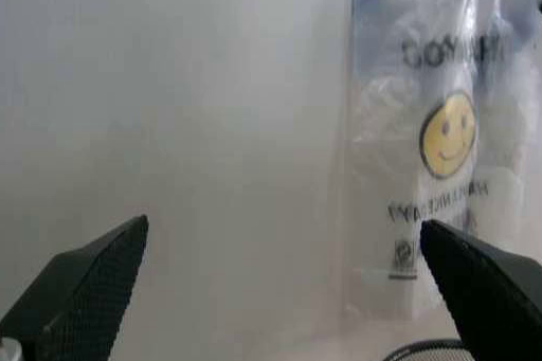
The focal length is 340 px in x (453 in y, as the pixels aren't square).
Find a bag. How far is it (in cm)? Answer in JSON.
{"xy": [440, 160], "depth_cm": 43.6}
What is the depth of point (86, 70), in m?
0.448
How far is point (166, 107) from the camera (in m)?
0.463
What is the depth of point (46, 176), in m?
0.485
